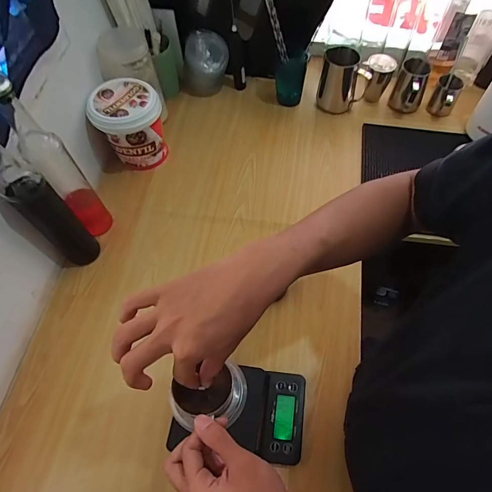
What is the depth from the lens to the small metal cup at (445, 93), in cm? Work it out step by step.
Edges: (455, 75), (434, 117)
Physical span across the line of sight ≈ 11.1 cm
Span in the image = √((455 − 434)² + (117 − 75)²) = 47 px
Focal length ≈ 340 px
Distance from the camera = focal length × physical span / span in the image = 340 × 11.1 / 47 = 80.3 cm
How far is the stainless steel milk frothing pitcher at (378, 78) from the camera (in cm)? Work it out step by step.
Edges: (388, 55), (363, 99)
Physical span across the line of sight ≈ 12.1 cm
Span in the image = √((388 − 363)² + (99 − 55)²) = 51 px
Distance from the camera = focal length × physical span / span in the image = 340 × 12.1 / 51 = 80.7 cm
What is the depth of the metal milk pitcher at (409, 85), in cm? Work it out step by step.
Edges: (420, 57), (399, 113)
Physical span across the line of sight ≈ 14.0 cm
Span in the image = √((420 − 399)² + (113 − 57)²) = 60 px
Distance from the camera = focal length × physical span / span in the image = 340 × 14.0 / 60 = 79.3 cm
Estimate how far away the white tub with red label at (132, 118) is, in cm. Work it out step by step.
Edges: (131, 78), (131, 168)
Physical span across the line of sight ≈ 18.3 cm
Span in the image = 168 − 78 = 90 px
Distance from the camera = focal length × physical span / span in the image = 340 × 18.3 / 90 = 69.1 cm
